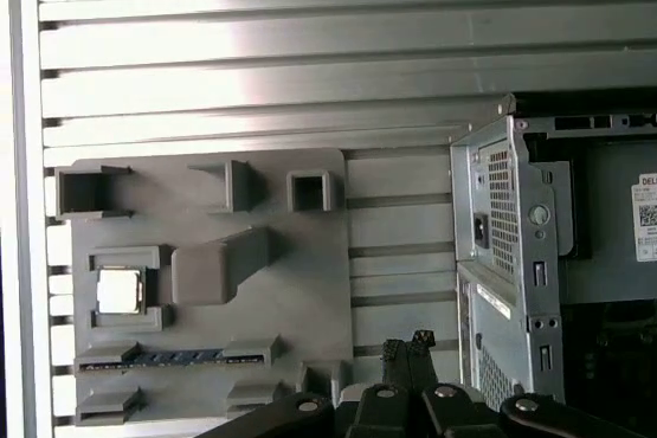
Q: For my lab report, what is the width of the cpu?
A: Roughly 0.033 meters.
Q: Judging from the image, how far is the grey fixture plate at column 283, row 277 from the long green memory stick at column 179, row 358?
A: Roughly 0.098 meters.
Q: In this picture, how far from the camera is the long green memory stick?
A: Roughly 0.356 meters.
